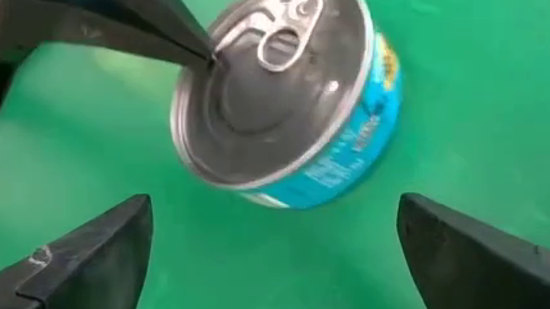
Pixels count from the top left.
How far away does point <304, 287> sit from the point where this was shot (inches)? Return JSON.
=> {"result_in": 5.8}
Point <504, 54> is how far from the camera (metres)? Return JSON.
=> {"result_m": 0.138}
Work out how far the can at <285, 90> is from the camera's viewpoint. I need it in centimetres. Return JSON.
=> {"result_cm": 14.1}
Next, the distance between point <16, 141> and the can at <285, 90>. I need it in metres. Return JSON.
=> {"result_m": 0.291}
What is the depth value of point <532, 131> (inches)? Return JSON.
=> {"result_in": 4.9}
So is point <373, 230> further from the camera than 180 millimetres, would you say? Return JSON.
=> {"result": false}
